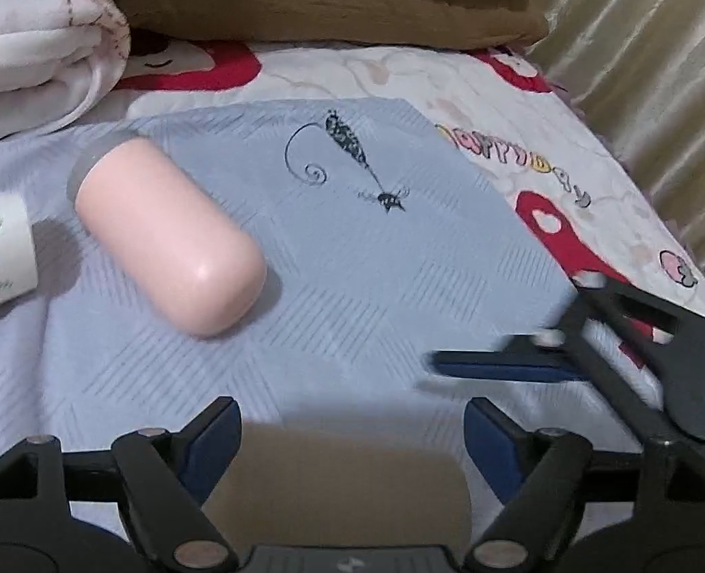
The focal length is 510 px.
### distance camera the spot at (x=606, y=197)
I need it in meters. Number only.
0.624

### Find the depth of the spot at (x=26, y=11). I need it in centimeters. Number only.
22.4

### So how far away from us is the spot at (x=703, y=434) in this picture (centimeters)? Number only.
13.2

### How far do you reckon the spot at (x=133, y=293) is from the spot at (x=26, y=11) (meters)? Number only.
0.187

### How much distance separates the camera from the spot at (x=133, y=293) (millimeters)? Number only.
260

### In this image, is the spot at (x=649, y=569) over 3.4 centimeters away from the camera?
Yes.

